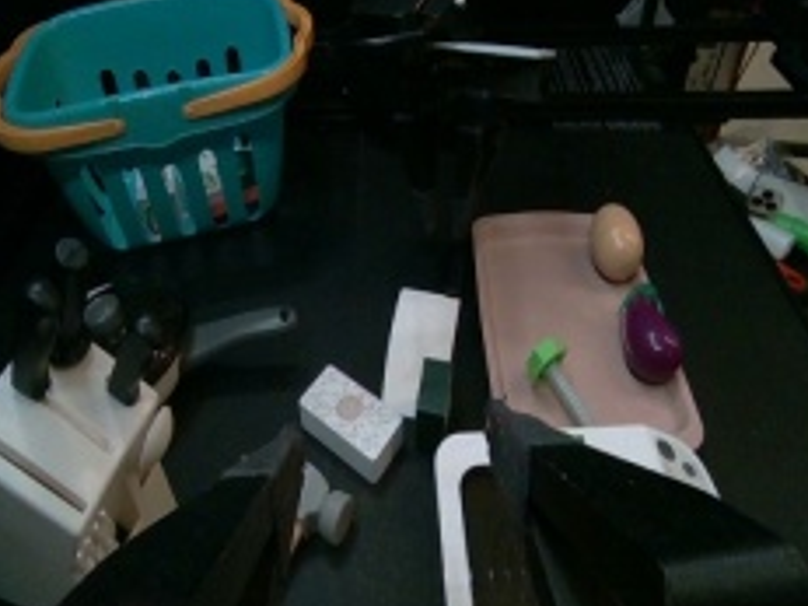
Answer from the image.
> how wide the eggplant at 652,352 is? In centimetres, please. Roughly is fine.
around 4 centimeters
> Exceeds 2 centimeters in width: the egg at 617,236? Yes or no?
yes
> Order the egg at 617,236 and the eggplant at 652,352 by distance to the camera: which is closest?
the eggplant
